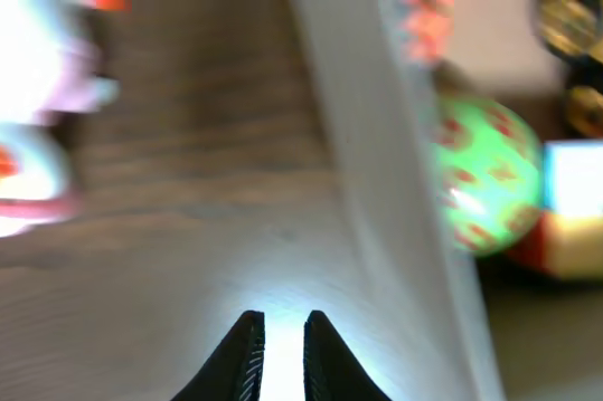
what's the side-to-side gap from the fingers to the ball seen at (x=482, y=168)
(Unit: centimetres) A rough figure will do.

right: 7

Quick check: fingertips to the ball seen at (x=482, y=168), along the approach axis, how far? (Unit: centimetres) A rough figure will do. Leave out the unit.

4

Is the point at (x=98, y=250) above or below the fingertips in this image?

above

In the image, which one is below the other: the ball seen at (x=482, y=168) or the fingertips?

the fingertips

